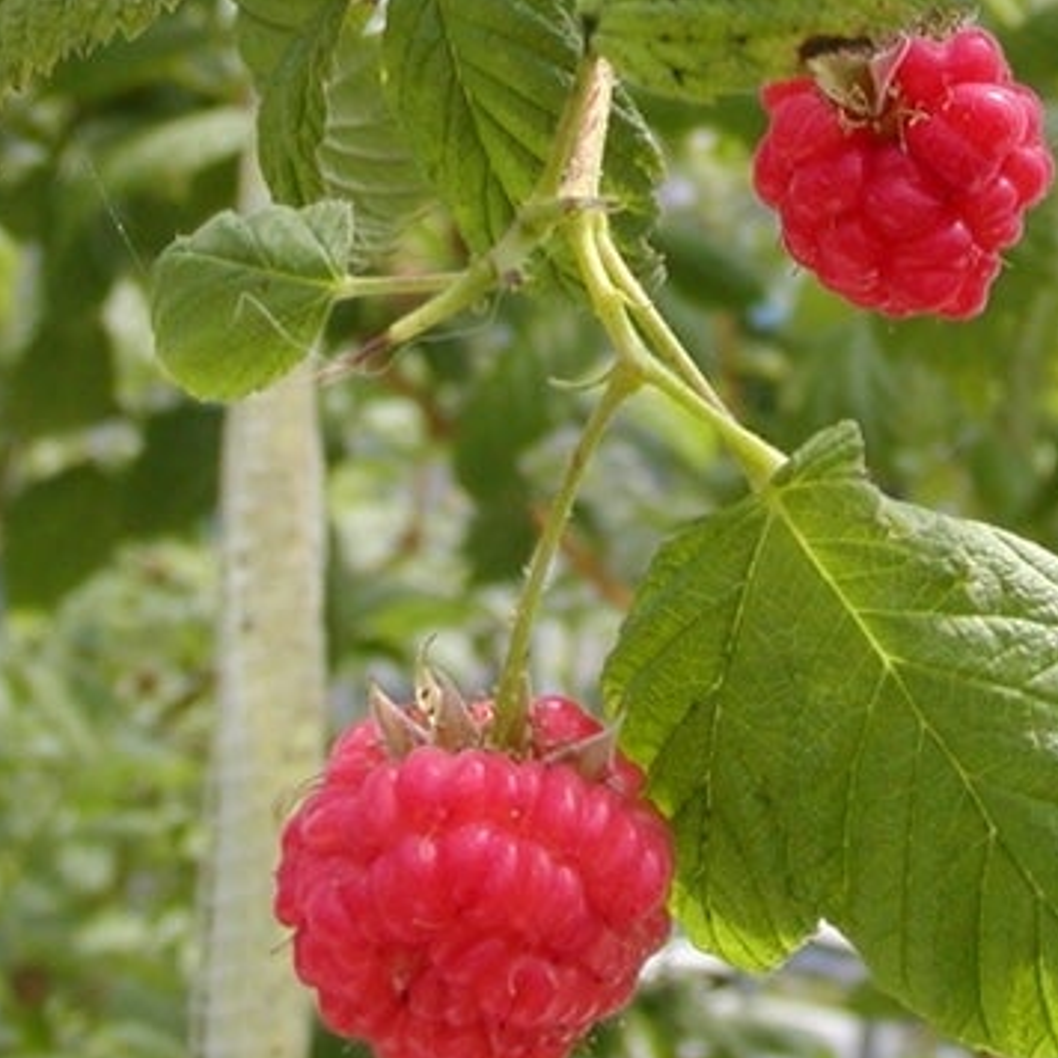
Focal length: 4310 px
Measured end to end, the green stem at (x=548, y=557) is approximately 1.0 inches.
